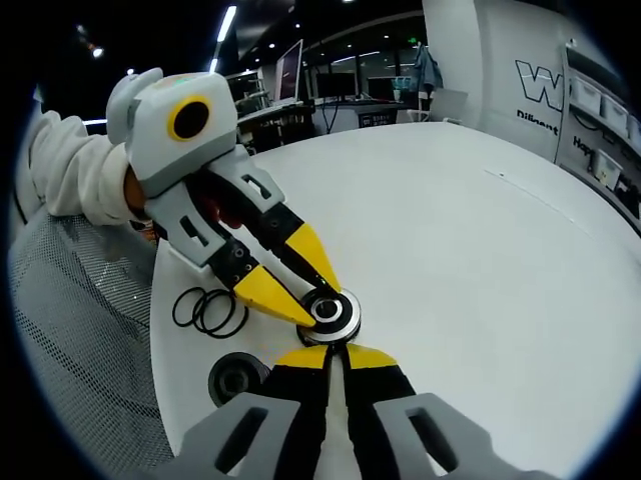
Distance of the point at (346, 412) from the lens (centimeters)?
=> Roughly 9.3 cm.
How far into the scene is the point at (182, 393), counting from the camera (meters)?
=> 0.098 m.
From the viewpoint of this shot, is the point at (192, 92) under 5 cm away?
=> no
